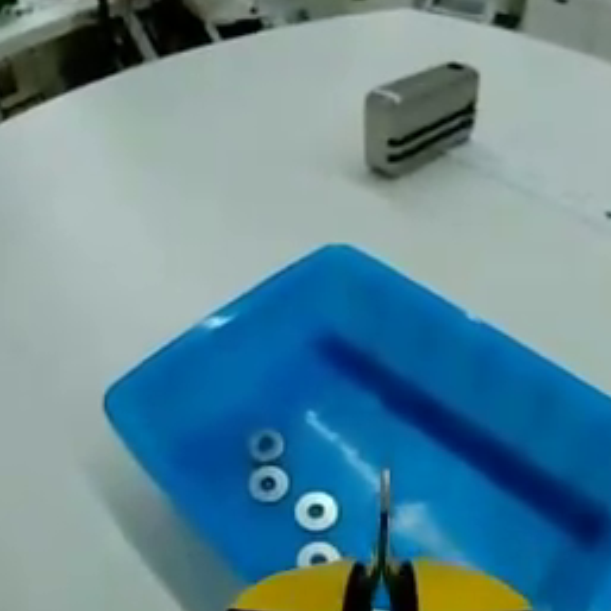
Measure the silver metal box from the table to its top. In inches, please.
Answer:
2.7
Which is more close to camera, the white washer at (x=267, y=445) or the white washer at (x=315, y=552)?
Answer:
white washer at (x=315, y=552)
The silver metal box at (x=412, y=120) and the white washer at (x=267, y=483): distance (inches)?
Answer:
10.5
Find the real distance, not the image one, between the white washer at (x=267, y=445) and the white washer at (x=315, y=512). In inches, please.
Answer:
1.4
